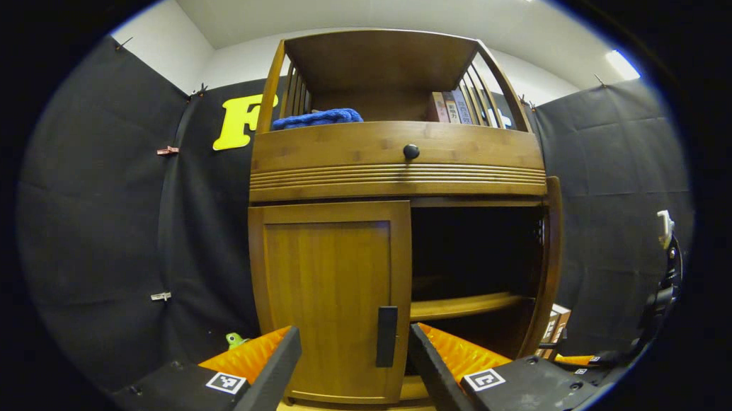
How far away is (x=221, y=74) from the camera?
916 millimetres

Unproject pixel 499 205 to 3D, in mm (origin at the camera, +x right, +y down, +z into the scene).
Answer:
(240, -5, 357)

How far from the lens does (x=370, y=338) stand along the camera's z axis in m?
0.34

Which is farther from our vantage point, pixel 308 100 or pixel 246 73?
pixel 246 73

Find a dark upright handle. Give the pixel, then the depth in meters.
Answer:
(386, 335), 0.307 meters

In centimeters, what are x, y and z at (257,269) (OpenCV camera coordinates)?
(-19.1, 12.6, 35.0)

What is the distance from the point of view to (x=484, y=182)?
0.35m

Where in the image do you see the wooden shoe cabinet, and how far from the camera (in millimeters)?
(395,168), 368 millimeters

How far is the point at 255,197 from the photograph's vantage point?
367mm

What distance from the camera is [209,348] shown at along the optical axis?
0.70m

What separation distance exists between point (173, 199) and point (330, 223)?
0.88 m

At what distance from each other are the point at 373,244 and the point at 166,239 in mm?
938

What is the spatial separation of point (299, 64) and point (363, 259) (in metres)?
0.73

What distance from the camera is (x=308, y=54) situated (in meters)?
0.56

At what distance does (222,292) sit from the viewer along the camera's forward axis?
0.76m

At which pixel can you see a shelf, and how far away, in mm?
(466, 307), 362 mm

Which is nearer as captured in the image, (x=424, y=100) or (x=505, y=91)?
(x=505, y=91)

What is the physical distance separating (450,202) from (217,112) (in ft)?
3.64

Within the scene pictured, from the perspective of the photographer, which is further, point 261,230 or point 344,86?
point 344,86

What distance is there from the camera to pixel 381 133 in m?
0.38
